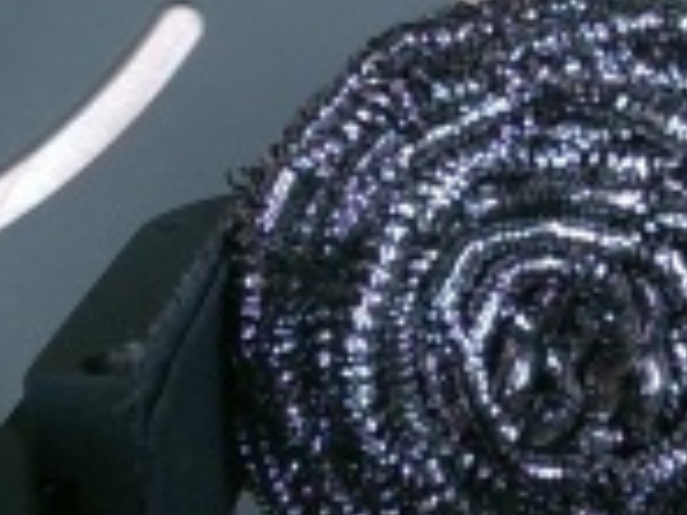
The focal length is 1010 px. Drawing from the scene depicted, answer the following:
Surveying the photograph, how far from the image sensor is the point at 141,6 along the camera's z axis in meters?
0.170

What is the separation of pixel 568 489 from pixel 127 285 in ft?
0.129

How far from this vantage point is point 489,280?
0.081m

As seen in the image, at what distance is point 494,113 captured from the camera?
0.080 meters

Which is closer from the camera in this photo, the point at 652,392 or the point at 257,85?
the point at 652,392

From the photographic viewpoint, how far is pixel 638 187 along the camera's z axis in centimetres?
7.9

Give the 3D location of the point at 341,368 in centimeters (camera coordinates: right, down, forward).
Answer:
(0.0, 0.9, 8.4)

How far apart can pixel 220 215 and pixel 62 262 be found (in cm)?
8.4

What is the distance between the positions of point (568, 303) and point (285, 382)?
0.025 meters

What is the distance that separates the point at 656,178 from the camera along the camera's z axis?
0.079 m

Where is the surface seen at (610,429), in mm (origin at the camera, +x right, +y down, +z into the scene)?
(22, 14, 81)

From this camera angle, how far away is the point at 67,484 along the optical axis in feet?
0.238

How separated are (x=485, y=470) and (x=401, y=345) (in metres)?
0.012

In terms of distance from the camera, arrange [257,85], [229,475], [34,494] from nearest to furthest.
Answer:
1. [34,494]
2. [229,475]
3. [257,85]

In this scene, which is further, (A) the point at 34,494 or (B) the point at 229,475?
(B) the point at 229,475

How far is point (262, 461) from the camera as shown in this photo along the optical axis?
0.291ft

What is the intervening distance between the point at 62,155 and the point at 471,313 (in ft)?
0.356

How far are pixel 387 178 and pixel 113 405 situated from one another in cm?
2.8

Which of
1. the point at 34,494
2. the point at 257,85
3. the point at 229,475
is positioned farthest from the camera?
the point at 257,85

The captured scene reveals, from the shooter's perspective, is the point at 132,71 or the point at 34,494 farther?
the point at 132,71

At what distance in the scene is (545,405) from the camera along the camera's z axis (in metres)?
0.081

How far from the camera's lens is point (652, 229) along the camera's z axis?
0.079m

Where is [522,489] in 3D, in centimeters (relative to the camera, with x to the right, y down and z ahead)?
(1.5, 1.9, 8.2)
